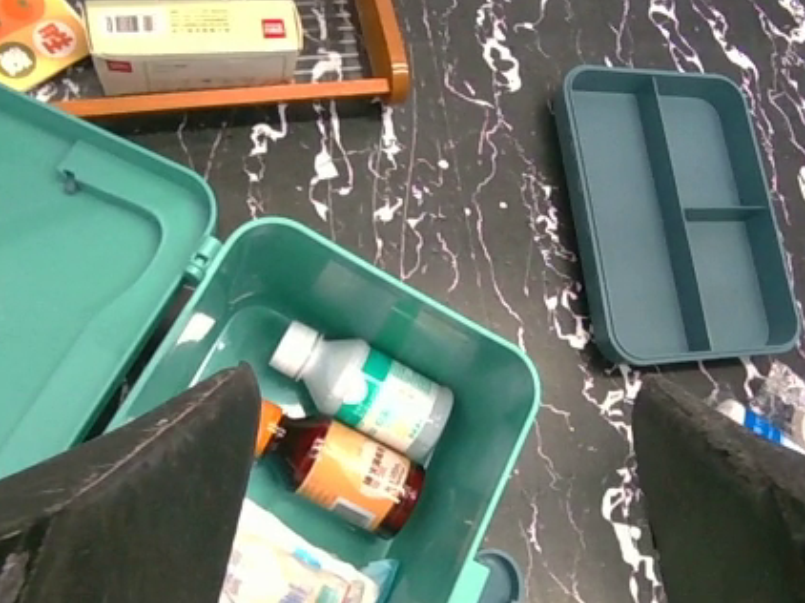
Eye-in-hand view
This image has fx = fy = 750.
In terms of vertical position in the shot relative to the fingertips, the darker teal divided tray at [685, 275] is further up.
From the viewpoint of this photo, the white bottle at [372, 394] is 399 mm away.
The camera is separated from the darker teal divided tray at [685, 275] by 522 mm.
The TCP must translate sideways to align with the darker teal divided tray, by 164 mm to the right.
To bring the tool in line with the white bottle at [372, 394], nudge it left.
